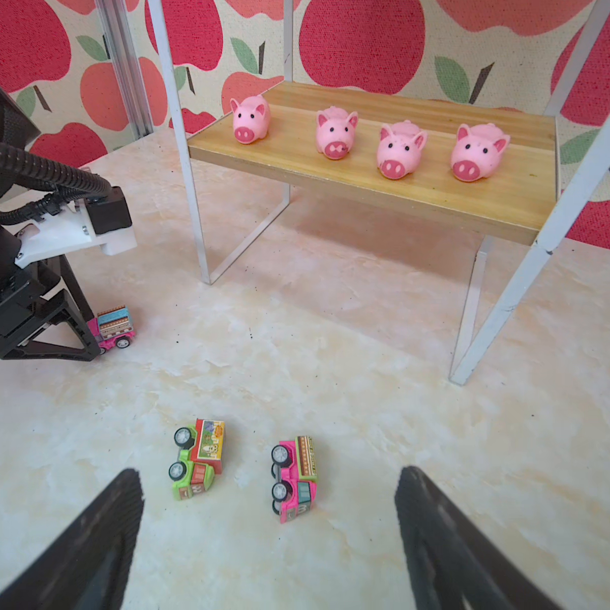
**Question:** Would cropping away the left half of the photo leave the green car at column 198, row 458 in it?
A) yes
B) no
**Answer:** B

**Question:** If the gripper swept sideways toward the green car at column 198, row 458, which of its sides, right or left, would the gripper reach first, as seen from the camera?
A) right
B) left
**Answer:** A

